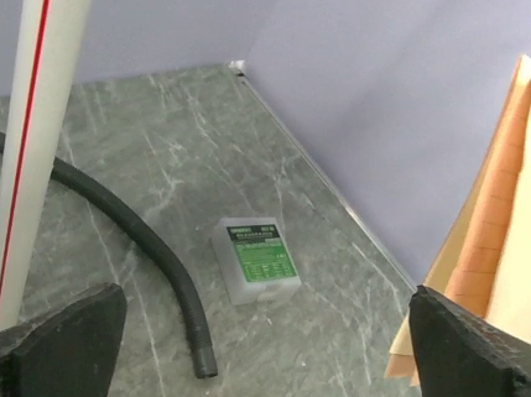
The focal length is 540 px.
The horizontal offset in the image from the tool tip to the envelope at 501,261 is 76 mm to the right.
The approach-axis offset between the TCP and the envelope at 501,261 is 22 mm.
